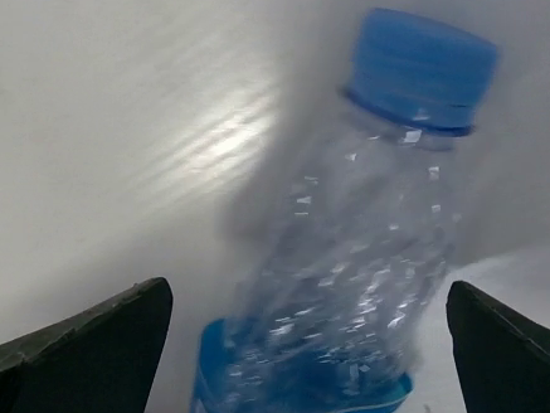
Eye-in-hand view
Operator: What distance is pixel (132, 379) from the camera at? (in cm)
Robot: 12.5 cm from the camera.
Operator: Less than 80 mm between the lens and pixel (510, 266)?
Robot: no
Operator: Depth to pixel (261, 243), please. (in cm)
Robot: Depth: 17.3 cm.
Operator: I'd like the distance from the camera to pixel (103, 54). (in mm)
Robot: Roughly 161 mm from the viewpoint.
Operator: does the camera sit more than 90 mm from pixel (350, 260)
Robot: yes
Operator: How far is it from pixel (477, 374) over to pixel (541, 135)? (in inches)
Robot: approx 2.6 in
